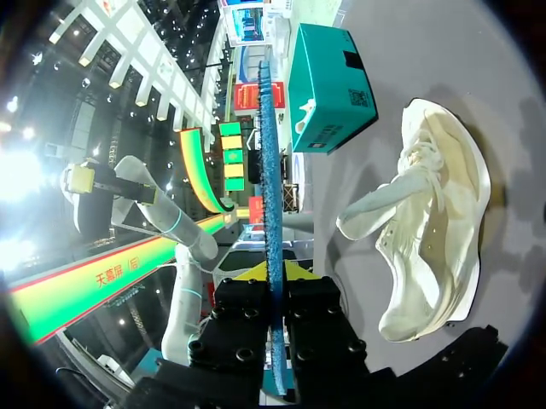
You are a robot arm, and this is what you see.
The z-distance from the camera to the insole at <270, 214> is 0.3 feet.
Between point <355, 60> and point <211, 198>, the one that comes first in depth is point <355, 60>.
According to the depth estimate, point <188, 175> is 22.6 feet from the camera.
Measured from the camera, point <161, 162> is 18.5 feet away.
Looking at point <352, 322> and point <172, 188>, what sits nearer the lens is point <352, 322>.
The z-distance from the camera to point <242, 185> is 24.4 feet.
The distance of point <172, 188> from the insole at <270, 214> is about 24.8 feet.
